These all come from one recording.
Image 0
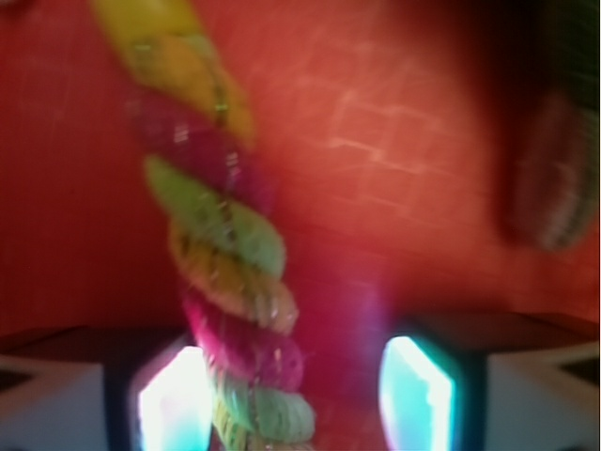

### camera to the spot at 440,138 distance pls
Looks like 0.052 metres.

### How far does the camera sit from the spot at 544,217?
Maybe 0.053 metres.

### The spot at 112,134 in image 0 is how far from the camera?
0.051 metres or so.

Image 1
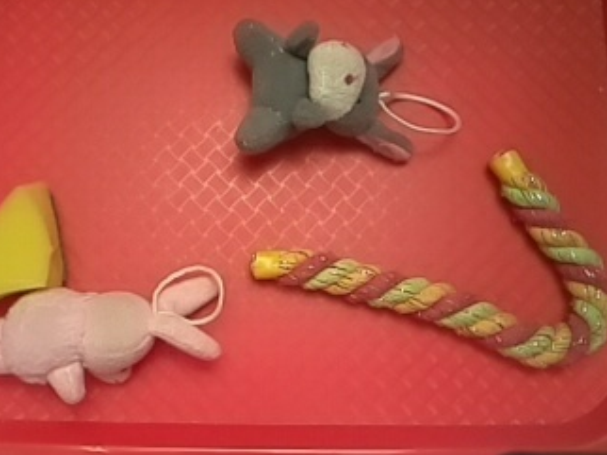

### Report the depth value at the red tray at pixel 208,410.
0.279 metres or so.

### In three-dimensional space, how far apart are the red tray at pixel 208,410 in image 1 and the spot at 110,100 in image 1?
roughly 0.156 metres

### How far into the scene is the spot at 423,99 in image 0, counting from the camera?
0.051 metres from the camera.

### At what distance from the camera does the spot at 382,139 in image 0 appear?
Maybe 0.052 metres.

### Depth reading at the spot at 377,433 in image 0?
Roughly 0.061 metres from the viewpoint.

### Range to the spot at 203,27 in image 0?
Roughly 0.049 metres.

